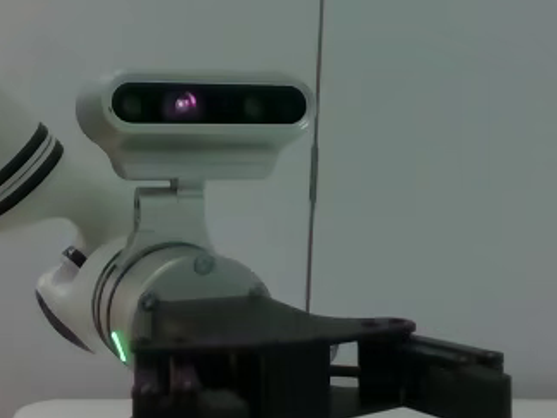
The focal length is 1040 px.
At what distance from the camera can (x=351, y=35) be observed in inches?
31.43

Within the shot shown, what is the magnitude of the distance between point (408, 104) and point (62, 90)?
26.5 cm

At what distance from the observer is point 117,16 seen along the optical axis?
782 mm

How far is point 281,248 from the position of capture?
2.706 ft

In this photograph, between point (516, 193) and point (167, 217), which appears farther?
point (516, 193)

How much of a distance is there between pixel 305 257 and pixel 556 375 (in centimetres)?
23.4

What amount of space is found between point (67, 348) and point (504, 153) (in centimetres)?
37.7

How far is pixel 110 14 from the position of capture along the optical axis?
78.1cm

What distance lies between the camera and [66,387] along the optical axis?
0.83 metres

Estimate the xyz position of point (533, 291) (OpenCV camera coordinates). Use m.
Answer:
(0.209, 0.068, 0.849)

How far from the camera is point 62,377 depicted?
83.2 cm

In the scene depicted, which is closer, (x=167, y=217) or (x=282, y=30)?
(x=167, y=217)

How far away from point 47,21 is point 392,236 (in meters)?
0.31

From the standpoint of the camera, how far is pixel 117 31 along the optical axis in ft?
2.57

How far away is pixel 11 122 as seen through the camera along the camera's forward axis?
18.48 inches

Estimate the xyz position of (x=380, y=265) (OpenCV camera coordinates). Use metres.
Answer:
(0.082, 0.046, 0.834)

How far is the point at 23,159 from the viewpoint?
47.2 centimetres

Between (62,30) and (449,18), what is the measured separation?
296mm

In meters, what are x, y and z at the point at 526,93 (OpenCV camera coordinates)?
(0.198, -0.092, 0.820)

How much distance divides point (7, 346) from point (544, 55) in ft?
1.57
